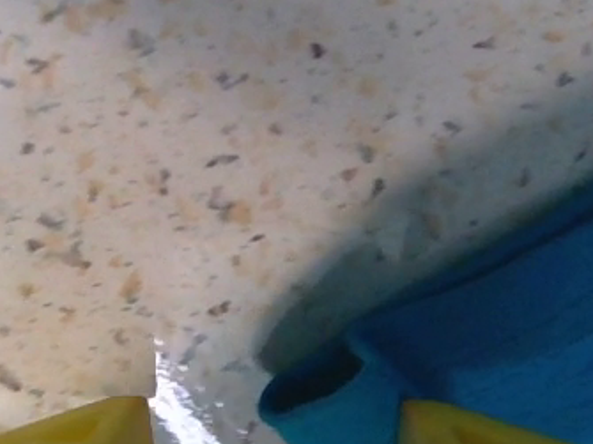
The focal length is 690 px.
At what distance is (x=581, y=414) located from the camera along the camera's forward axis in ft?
0.363

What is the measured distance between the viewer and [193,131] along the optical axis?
8.8 cm

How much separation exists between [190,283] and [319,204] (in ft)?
0.070

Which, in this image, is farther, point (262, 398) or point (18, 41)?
point (262, 398)

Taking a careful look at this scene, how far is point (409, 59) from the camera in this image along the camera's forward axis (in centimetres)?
8.8

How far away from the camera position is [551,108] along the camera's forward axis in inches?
3.67

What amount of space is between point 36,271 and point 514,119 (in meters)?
0.068

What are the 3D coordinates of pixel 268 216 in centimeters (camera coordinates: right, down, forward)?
(-0.4, -0.1, 9.4)

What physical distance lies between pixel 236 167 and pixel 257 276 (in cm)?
1.7

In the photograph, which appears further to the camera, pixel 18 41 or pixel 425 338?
pixel 425 338

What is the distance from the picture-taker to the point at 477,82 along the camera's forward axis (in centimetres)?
9.1

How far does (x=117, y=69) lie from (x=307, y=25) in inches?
0.95

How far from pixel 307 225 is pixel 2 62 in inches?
1.75

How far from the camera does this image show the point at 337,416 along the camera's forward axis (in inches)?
3.90

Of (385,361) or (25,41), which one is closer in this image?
(25,41)

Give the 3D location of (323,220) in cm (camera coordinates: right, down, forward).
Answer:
(0.4, 0.0, 9.5)

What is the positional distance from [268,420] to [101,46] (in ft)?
0.184

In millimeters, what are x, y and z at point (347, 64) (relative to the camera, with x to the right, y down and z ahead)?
(6, -20, 87)

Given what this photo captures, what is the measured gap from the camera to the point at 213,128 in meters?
0.088

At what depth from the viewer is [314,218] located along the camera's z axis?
3.74 inches

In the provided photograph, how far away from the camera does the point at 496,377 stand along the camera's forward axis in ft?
0.345
